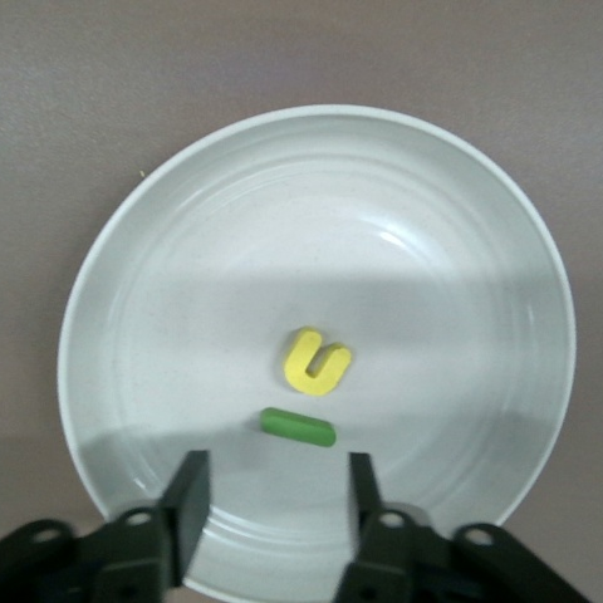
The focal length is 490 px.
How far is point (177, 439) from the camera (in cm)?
19.7
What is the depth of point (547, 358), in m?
0.203
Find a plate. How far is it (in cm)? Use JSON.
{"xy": [436, 226], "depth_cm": 19.7}
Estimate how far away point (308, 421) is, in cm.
20.4
